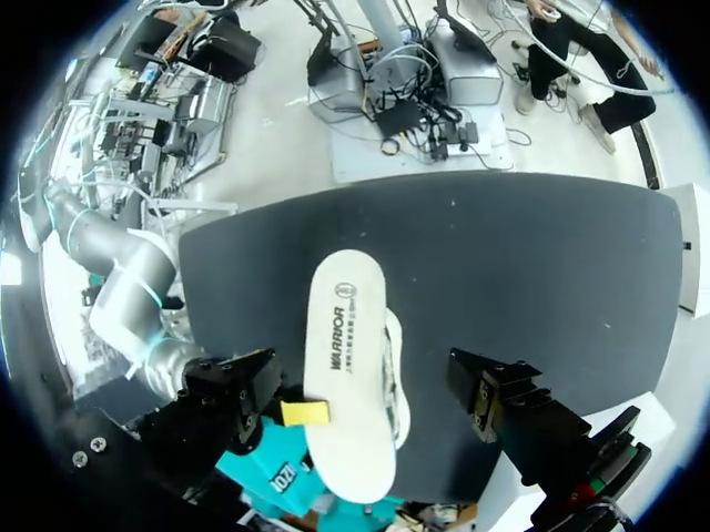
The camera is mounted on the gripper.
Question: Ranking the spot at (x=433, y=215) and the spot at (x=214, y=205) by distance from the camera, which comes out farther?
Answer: spot at (x=214, y=205)

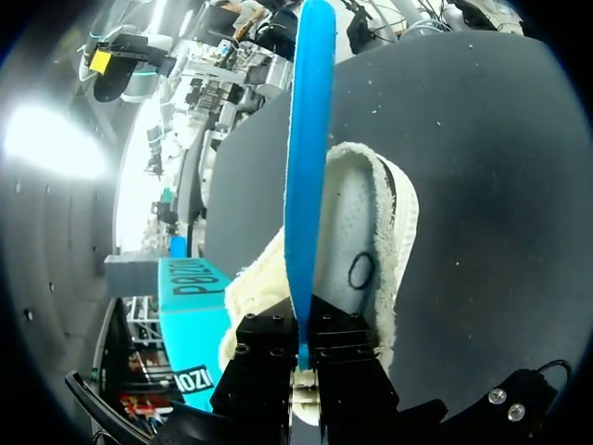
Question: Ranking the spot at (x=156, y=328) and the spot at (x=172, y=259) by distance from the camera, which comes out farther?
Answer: spot at (x=156, y=328)

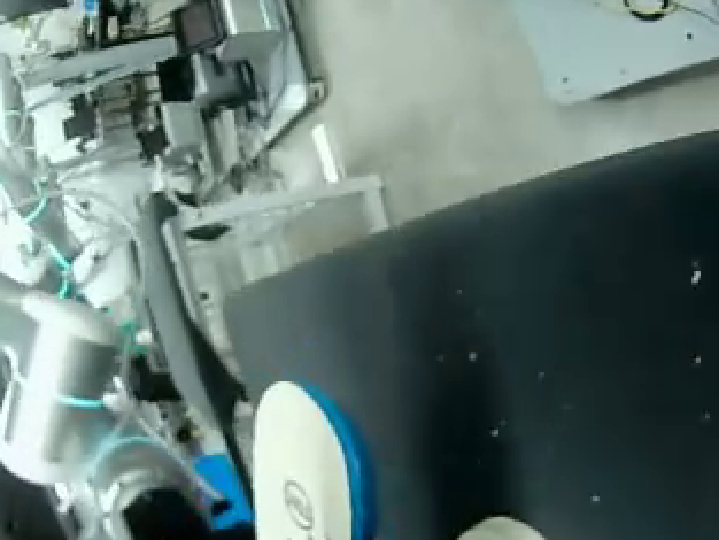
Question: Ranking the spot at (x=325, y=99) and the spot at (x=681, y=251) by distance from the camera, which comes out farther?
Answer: spot at (x=325, y=99)

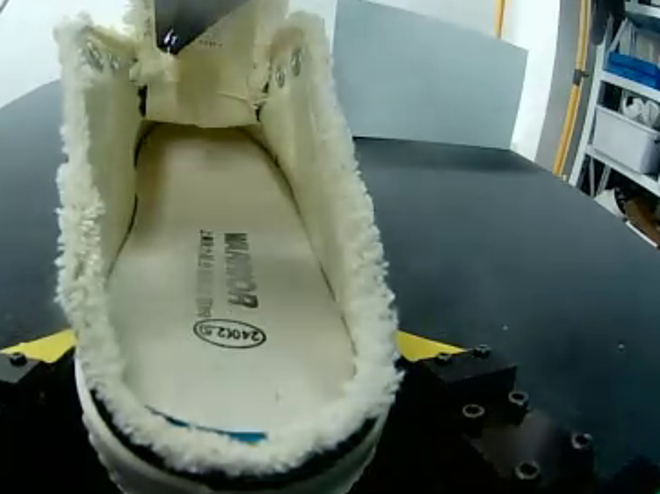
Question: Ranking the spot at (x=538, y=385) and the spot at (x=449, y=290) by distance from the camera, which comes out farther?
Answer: spot at (x=449, y=290)

